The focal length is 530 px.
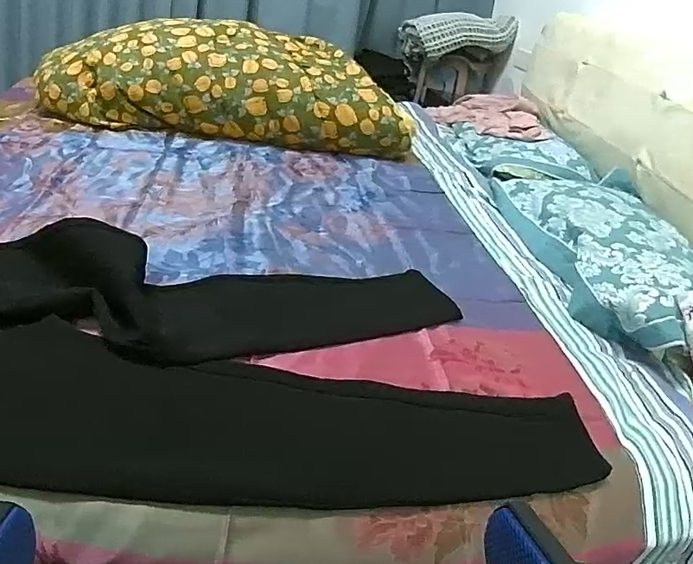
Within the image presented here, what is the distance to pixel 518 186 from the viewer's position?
3.941 feet

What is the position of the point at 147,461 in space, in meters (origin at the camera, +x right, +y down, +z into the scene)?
(-0.162, 0.147, 0.398)

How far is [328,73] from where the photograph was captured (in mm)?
1249

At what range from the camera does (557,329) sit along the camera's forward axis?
76.1 centimetres

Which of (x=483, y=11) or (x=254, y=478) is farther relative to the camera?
(x=483, y=11)

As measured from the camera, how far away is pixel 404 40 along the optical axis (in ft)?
8.32

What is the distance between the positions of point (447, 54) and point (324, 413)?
7.428 ft

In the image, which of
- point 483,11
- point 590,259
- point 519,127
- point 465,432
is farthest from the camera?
point 483,11

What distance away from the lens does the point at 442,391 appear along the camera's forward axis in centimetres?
58.2

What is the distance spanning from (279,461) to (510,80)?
2.38 metres

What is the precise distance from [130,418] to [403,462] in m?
0.25

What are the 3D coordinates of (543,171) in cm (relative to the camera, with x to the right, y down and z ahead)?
(50.9, -28.9, 128.6)

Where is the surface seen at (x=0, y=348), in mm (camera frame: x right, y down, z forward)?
(-347, 59, 453)

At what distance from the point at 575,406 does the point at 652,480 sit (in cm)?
13.0

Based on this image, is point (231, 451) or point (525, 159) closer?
point (231, 451)

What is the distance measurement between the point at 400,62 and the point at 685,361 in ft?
7.62

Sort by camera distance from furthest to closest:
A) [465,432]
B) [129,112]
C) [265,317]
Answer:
[129,112]
[265,317]
[465,432]

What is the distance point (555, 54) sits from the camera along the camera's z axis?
1.65m

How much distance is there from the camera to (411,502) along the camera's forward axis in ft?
1.41

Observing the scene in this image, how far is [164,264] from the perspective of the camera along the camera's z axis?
0.70 metres

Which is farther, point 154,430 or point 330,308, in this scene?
point 330,308

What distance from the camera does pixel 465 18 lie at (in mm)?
2260

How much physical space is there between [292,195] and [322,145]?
28.9cm
